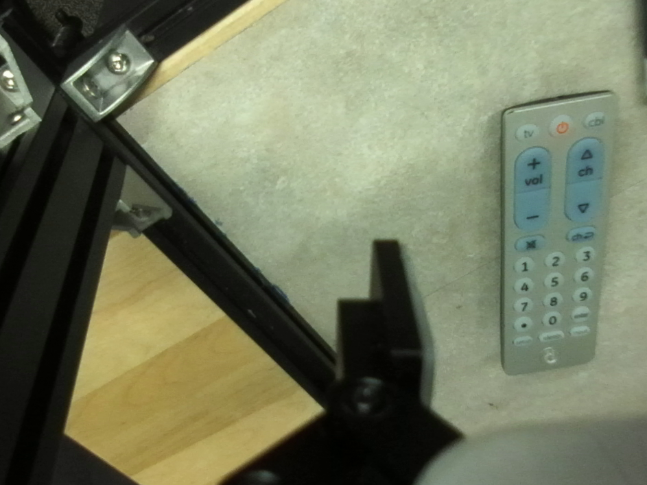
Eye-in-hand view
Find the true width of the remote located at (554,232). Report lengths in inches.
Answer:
1.9 in
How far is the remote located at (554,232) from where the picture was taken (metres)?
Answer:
0.335 m
